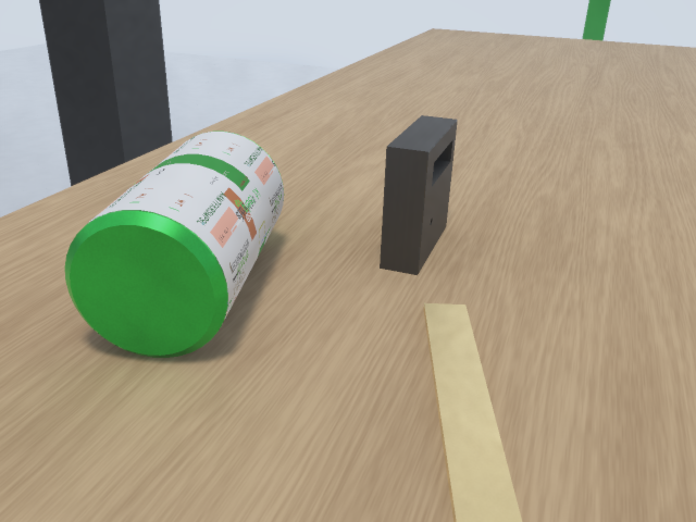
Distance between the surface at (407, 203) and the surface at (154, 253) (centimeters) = 13.6
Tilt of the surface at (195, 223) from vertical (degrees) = 54
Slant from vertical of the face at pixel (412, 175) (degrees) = 0
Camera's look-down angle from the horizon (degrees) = 26
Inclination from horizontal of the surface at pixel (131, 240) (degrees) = 90
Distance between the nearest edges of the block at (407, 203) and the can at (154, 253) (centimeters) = 5.5
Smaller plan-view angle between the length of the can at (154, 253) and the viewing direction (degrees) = 5
